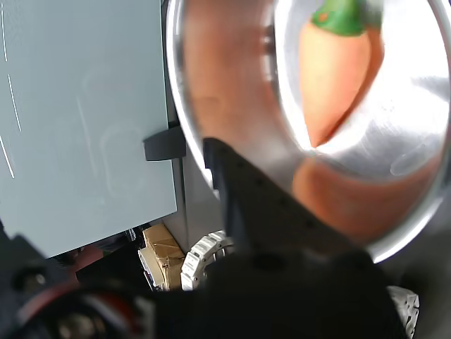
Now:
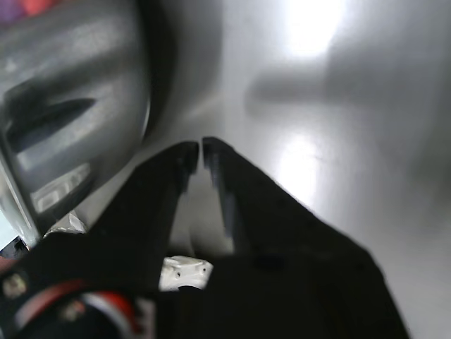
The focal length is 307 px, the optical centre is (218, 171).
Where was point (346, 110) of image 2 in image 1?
out of view
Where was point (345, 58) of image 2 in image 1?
out of view
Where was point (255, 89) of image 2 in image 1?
out of view
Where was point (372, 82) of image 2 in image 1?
out of view
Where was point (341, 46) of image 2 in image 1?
out of view
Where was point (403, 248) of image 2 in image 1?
out of view
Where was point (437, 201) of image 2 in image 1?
out of view
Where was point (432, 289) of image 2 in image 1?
out of view
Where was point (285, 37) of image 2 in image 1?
out of view
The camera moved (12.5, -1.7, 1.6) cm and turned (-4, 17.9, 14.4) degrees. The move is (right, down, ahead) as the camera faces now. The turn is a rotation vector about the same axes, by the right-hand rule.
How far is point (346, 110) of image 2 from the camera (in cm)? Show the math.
In image 1: out of view, so can't triangulate
Depth ≈ 11.9 cm
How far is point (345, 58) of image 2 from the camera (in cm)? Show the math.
In image 1: out of view, so can't triangulate
Depth ≈ 10.8 cm
